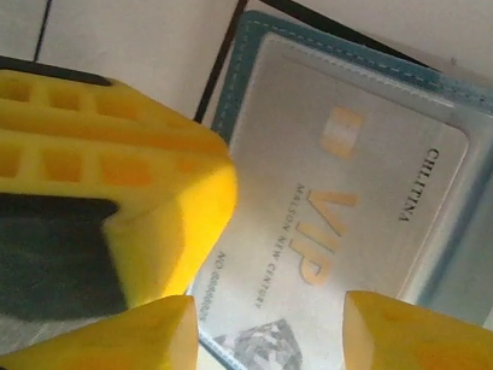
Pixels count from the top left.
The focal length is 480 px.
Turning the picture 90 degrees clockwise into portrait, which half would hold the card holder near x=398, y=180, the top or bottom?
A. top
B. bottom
B
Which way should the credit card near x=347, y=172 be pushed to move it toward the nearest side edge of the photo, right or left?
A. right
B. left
A
